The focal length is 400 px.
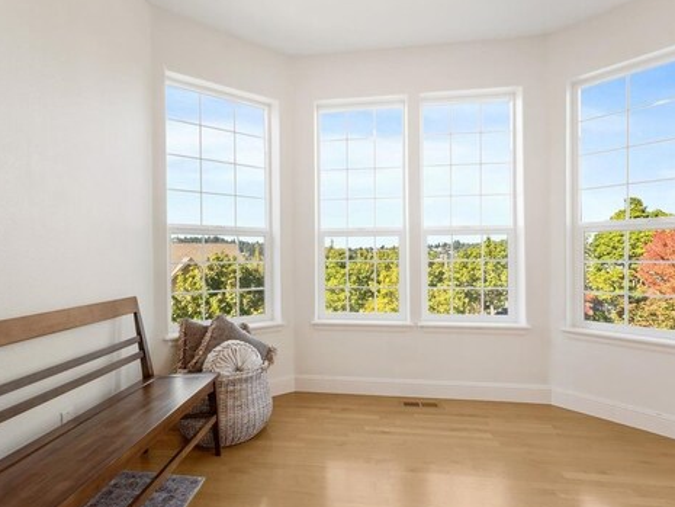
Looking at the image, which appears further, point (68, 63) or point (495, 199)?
point (495, 199)

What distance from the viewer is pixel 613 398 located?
3100 millimetres

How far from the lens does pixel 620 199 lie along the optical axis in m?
3.17

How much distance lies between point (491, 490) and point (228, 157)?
2.88m

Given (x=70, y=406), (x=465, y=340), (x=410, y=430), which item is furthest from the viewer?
(x=465, y=340)

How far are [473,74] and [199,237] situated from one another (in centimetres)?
264

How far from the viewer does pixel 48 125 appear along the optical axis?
1.85 meters

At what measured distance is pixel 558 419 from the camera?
10.1ft

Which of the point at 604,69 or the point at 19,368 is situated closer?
the point at 19,368

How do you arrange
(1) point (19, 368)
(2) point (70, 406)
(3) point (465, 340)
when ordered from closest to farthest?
(1) point (19, 368)
(2) point (70, 406)
(3) point (465, 340)

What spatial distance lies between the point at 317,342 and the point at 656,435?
8.07ft

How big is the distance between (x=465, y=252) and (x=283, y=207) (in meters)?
1.62

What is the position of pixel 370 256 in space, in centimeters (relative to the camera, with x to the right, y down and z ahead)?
(28, 3, 363)

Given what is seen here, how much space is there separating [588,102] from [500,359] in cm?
216

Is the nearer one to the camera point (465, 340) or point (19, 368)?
point (19, 368)

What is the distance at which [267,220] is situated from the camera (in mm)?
3514

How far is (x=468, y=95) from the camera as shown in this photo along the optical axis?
3547mm

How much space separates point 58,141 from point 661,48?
382 centimetres

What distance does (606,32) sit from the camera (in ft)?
10.4

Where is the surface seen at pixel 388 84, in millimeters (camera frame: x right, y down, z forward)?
(426, -1456, 3549)

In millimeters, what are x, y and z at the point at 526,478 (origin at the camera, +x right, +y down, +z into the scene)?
(1007, 1214, 2251)

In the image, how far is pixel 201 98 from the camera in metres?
3.16

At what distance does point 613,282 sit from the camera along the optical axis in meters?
3.21
